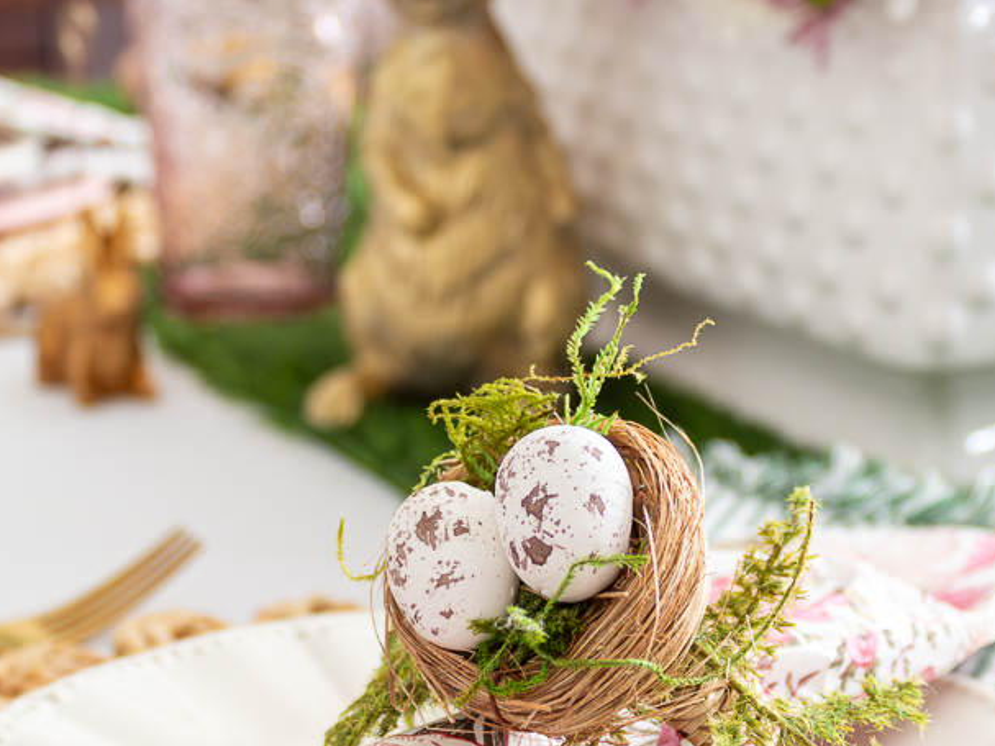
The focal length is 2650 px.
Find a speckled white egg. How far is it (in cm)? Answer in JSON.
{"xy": [448, 564], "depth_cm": 42.6}
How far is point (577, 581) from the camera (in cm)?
42.4
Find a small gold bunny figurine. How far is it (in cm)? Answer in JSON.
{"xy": [449, 100], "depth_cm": 82.7}
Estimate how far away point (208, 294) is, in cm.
98.5
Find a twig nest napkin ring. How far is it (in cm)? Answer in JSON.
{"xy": [594, 622], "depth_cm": 42.9}
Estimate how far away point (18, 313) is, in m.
0.97
